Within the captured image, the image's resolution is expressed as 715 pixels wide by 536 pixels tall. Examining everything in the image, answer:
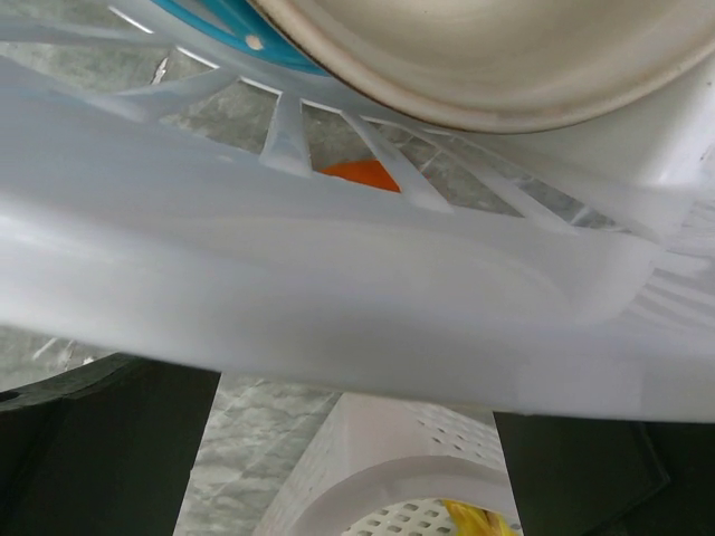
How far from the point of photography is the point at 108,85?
0.541ft

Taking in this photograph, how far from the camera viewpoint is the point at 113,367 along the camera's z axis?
92 mm

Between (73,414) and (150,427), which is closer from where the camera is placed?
(73,414)

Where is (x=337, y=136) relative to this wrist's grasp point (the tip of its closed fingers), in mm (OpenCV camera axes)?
(-7, -73, 36)

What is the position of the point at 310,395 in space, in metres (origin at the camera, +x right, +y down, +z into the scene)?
(-0.029, 0.068, 0.230)

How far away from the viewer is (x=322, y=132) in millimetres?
184

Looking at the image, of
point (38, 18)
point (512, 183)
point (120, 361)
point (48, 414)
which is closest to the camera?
point (48, 414)

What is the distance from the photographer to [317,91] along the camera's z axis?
0.17m

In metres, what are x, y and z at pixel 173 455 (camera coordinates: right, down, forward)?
(-0.048, 0.047, 0.109)

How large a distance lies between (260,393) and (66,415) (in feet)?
0.52

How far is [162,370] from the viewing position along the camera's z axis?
0.10 m

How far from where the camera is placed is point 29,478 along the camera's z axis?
0.06 metres

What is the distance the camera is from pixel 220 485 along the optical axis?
0.792 ft

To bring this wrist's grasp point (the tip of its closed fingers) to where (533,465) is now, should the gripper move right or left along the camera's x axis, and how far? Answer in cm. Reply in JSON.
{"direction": "right", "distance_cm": 4.4}

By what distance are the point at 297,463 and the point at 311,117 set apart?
7.12 inches

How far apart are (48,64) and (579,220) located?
235mm

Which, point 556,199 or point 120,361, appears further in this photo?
point 556,199

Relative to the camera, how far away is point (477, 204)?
8.17 inches

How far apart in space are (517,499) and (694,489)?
0.06 meters

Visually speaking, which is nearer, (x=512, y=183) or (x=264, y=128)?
(x=264, y=128)

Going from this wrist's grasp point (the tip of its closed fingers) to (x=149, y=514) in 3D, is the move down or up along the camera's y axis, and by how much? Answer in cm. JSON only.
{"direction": "down", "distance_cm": 3.7}

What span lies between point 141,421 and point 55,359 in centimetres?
14.2

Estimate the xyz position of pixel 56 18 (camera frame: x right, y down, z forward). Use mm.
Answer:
(-110, -88, 155)

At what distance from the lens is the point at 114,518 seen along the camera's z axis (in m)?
0.09

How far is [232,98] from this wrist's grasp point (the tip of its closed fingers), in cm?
10.0

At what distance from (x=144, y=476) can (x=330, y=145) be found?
0.14 m

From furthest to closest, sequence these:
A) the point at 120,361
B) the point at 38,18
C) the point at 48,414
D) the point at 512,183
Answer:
1. the point at 512,183
2. the point at 38,18
3. the point at 120,361
4. the point at 48,414
